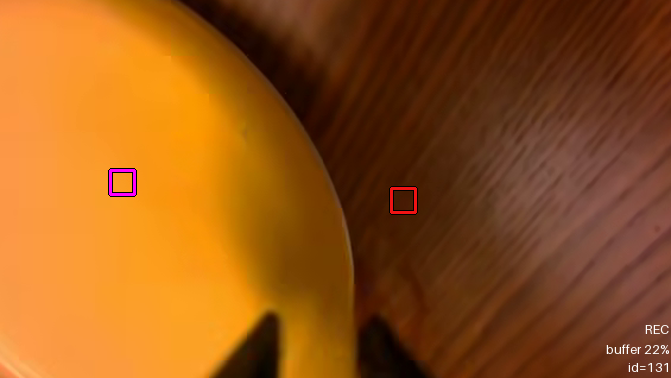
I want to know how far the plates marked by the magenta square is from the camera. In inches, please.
4.6 in
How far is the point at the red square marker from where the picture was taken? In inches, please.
5.0 in
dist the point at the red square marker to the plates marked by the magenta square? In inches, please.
3.5 in
